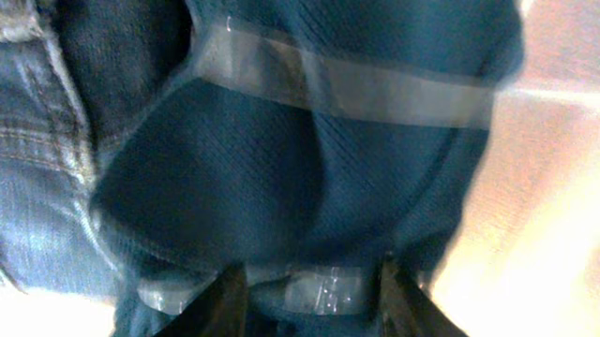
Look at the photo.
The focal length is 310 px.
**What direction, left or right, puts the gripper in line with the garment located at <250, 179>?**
left

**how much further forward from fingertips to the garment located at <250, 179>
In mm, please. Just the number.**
14

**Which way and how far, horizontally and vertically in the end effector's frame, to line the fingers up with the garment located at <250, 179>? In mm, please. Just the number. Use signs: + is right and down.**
-15, -28

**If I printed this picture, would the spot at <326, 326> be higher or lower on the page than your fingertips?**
lower

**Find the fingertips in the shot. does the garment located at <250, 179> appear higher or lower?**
higher

